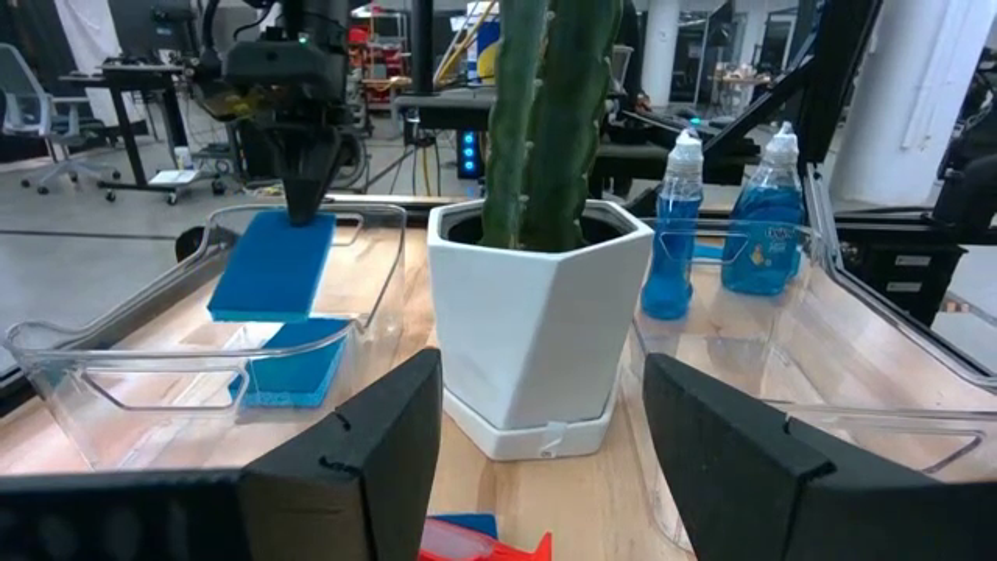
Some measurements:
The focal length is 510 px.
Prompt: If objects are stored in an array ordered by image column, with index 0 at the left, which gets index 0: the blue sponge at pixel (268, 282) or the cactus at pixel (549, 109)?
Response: the blue sponge

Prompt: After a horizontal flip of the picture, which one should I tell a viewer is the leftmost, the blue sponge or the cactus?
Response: the cactus

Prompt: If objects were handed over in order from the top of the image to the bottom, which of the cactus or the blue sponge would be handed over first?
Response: the cactus

